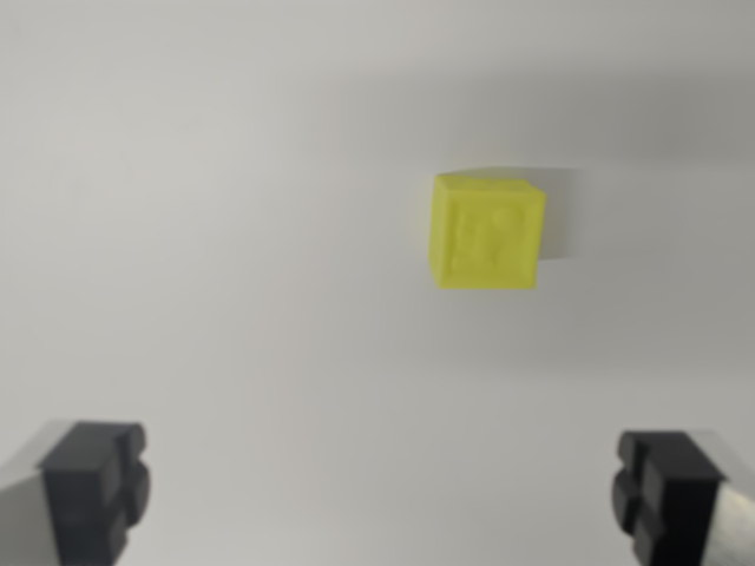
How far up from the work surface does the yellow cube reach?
~5.1 cm.
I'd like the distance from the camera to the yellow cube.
~32.3 cm.
